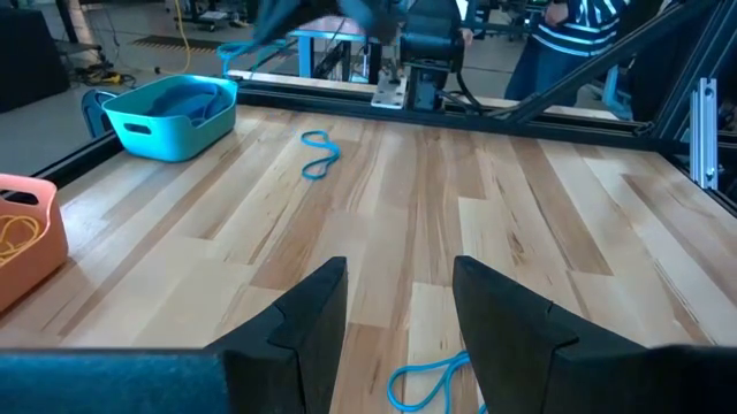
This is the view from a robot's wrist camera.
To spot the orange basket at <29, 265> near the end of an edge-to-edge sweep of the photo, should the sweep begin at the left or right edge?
right
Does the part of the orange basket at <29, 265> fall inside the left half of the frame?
yes
